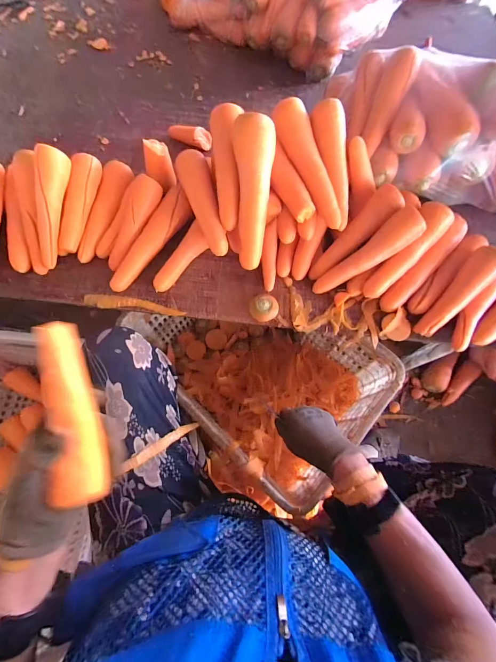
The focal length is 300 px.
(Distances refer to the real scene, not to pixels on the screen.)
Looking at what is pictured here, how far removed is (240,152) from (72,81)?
61.6 cm

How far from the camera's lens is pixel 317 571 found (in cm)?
32.2

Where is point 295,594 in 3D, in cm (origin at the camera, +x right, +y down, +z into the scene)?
(4.5, 25.4, 29.0)

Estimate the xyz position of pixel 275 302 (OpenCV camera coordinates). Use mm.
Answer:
(51, -52, 563)

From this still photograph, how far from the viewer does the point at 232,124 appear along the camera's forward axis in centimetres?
48.1

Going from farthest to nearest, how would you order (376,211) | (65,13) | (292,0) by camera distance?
(65,13)
(292,0)
(376,211)

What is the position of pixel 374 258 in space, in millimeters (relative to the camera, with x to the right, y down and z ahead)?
(222, -127, 531)

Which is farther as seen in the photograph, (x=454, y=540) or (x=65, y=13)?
(x=65, y=13)

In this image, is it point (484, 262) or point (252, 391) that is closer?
point (484, 262)

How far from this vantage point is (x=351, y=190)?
0.555 metres

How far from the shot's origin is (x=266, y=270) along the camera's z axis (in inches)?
22.64

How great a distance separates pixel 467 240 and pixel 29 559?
30.70 inches

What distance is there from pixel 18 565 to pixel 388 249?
624 mm

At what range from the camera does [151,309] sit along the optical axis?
1.799 feet

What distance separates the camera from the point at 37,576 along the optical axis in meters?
0.286

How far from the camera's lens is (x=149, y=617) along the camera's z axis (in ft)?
0.850

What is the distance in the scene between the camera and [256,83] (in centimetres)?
79.1

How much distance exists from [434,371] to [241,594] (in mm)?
776

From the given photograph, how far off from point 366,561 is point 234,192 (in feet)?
1.888

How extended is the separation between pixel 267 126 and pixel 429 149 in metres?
0.295

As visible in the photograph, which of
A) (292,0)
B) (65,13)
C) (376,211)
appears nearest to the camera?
(376,211)

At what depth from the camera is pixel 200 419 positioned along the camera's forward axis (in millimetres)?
558
